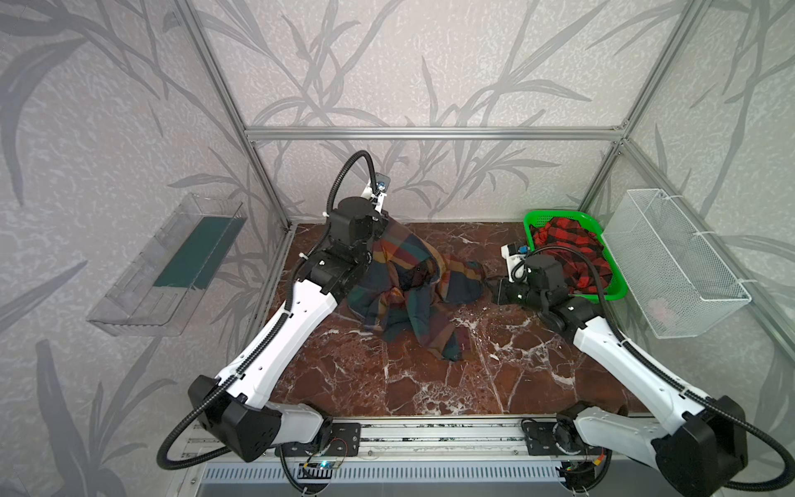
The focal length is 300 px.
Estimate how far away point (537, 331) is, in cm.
95.2
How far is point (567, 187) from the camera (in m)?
1.18
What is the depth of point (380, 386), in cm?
84.3
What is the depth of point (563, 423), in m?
0.67
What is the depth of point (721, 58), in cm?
68.8
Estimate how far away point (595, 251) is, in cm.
104.4
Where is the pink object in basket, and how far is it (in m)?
(658, 308), 0.756 m
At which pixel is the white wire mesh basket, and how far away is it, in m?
(669, 284), 0.807 m
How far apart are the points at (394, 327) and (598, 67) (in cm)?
94.3
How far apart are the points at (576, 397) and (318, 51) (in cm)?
116.2
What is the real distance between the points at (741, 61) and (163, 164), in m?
1.28
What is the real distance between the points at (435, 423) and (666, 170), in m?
0.93
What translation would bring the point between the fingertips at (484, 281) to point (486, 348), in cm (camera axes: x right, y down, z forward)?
2.9, 21.0, 10.4
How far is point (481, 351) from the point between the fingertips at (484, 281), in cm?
24.1
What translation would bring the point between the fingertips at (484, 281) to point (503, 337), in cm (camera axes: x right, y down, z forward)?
8.8, 18.7, 13.4
